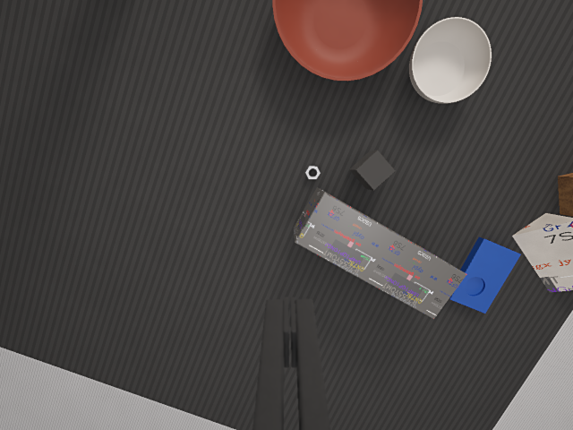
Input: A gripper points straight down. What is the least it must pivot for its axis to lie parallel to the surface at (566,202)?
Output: 0 degrees
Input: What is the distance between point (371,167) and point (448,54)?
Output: 162 millimeters
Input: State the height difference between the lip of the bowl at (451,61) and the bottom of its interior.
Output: 24 millimeters
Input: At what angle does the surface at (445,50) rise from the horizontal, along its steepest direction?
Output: 0 degrees
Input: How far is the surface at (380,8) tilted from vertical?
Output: 62 degrees
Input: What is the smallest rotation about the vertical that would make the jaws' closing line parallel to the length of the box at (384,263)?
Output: 31 degrees
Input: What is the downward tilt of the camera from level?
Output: 80 degrees
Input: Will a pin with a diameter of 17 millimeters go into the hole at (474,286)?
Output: yes
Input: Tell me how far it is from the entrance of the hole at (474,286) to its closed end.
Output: 3 millimeters
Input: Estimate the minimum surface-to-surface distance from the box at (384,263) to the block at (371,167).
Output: 30 millimeters
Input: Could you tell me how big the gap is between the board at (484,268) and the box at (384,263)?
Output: 48 millimeters
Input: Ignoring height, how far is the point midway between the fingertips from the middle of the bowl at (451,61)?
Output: 245 millimeters
